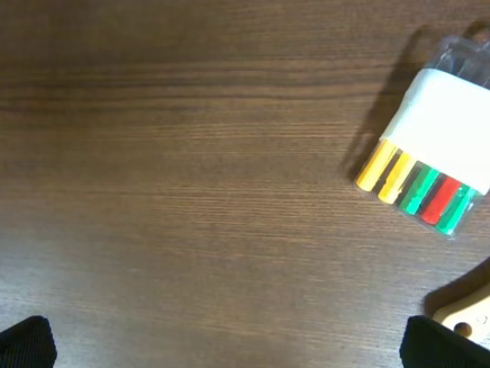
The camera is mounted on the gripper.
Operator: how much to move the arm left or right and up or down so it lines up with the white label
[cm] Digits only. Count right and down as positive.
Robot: 14, -2
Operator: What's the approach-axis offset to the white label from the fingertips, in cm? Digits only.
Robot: 15
